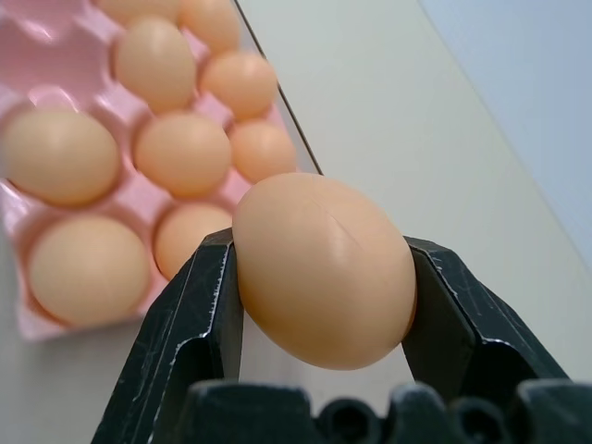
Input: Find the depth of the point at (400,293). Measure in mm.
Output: ~76 millimetres.
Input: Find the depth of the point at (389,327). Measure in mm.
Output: ~75 millimetres.
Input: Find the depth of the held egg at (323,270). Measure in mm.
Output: ~74 millimetres.
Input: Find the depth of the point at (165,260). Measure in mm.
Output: ~152 millimetres.
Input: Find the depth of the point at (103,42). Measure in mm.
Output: ~168 millimetres.
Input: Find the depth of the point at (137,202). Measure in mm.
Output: ~159 millimetres.
